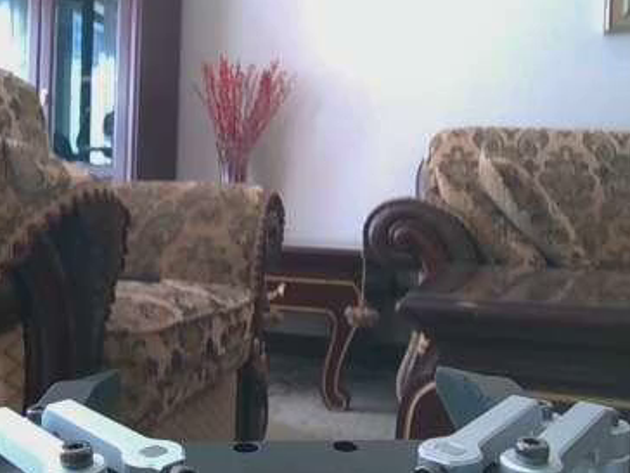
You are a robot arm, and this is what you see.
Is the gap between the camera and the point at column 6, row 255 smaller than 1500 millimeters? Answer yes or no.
yes
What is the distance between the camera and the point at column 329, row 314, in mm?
Looks like 2115 millimeters.
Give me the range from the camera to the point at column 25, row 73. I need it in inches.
It's roughly 110.2 inches from the lens.
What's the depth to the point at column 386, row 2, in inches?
Approximately 114.5 inches.
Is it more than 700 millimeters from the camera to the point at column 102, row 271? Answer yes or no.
yes
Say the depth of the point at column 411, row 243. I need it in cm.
Looks like 197.0 centimeters.
